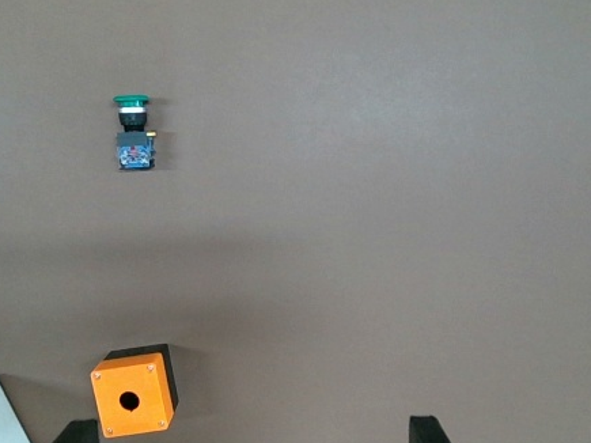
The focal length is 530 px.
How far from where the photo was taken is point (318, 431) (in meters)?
0.629

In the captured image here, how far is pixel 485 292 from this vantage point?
613mm

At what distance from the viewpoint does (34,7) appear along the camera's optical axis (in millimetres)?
569

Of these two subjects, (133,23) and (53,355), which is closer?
(133,23)

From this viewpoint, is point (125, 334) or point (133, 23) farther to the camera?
point (125, 334)

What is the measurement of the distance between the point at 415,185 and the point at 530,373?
267 millimetres

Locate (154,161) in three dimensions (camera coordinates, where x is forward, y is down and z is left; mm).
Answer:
(585, -67, 157)

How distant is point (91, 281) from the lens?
1.980ft

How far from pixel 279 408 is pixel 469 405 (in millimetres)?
229

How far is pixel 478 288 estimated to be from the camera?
0.612m

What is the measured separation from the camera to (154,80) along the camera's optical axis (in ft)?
1.905

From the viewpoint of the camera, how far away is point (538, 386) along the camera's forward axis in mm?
627

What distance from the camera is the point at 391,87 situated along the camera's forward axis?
0.584 m

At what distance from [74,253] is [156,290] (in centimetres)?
10.4

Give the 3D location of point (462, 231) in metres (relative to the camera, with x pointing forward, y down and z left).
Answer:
(0.604, 0.012, -0.191)

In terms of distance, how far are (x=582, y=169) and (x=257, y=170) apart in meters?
0.368

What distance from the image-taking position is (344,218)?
600 millimetres

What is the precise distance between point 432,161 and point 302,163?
14.7cm

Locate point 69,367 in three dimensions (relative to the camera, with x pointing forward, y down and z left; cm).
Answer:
(61.3, 17.3, 26.7)

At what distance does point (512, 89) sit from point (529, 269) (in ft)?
0.678
